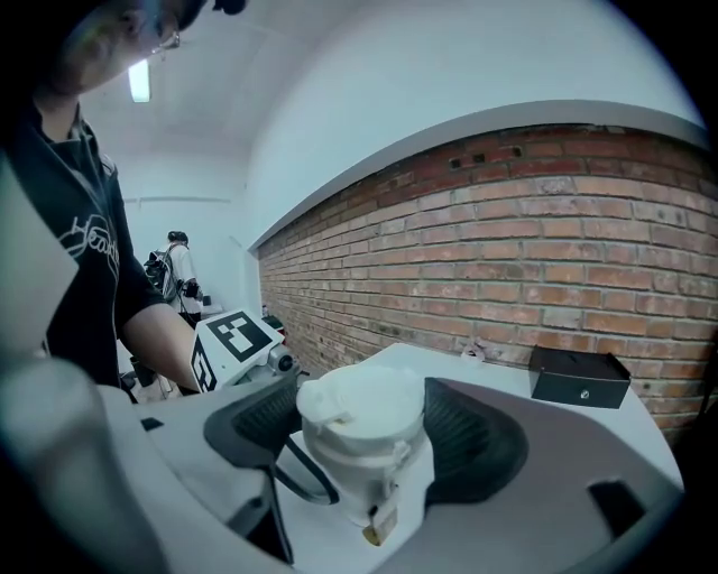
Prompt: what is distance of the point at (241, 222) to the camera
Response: Somewhere near 186.7 centimeters.

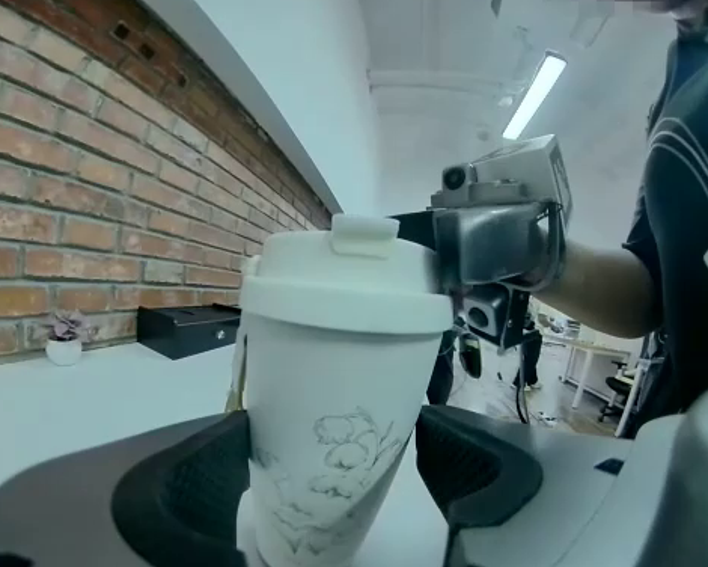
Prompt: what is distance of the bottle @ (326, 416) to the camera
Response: Somewhere near 5.7 centimeters.

